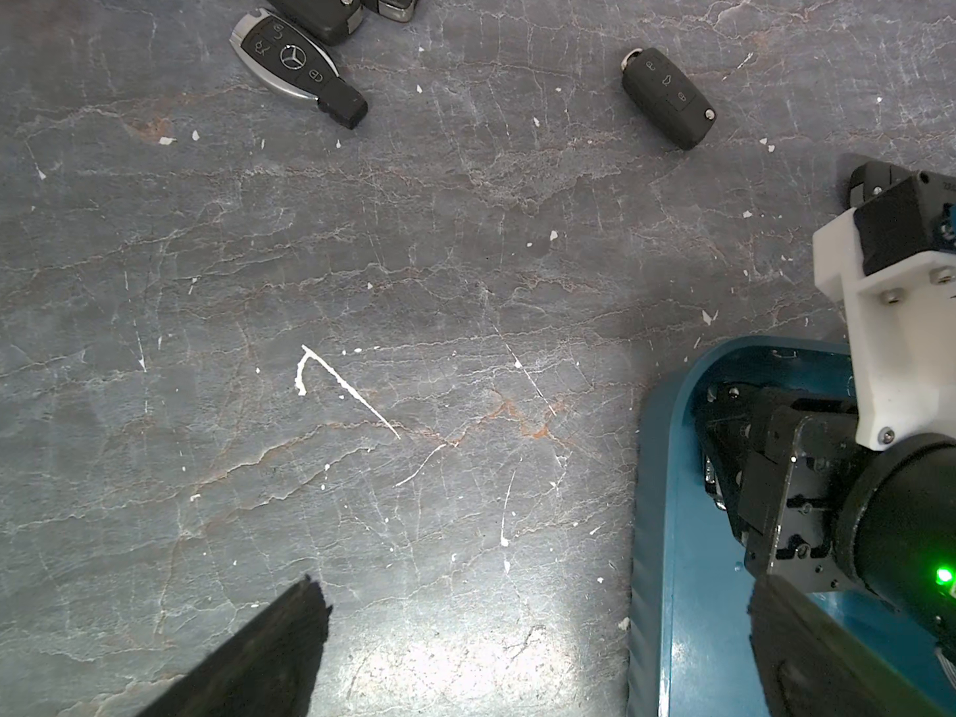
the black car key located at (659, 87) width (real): 34 millimeters
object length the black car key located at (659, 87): 69 millimeters
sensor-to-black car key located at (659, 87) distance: 279 millimeters
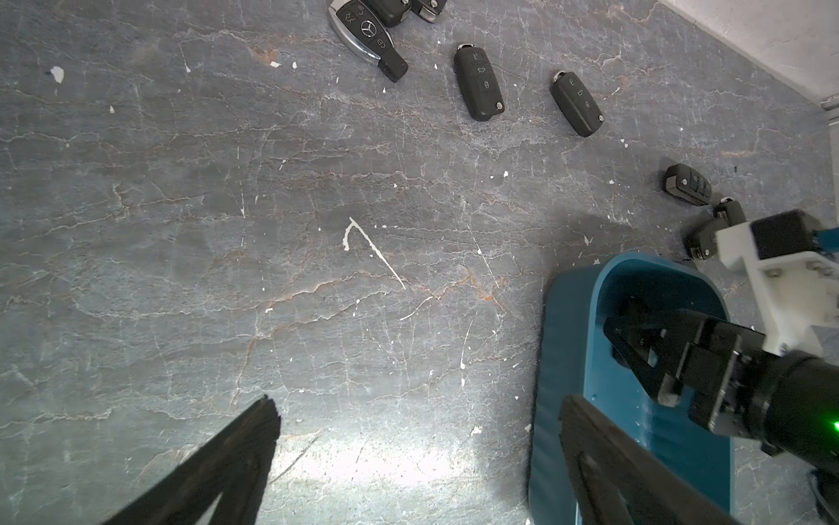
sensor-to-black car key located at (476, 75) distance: 266 millimeters
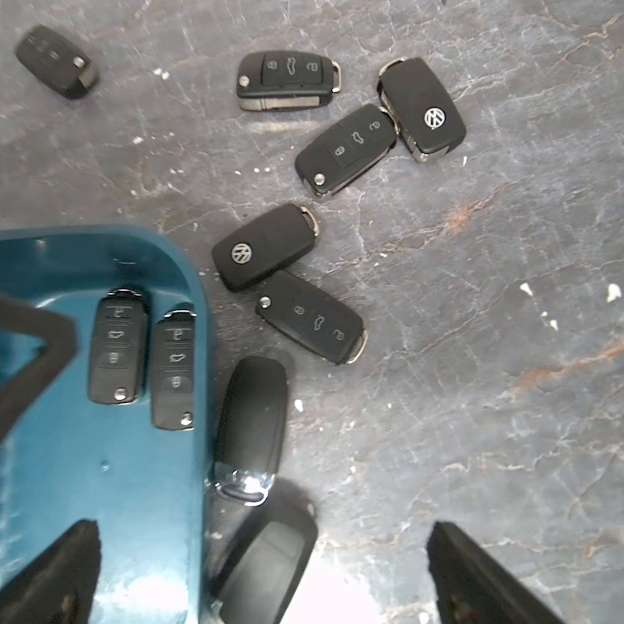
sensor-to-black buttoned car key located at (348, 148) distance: 232 millimeters
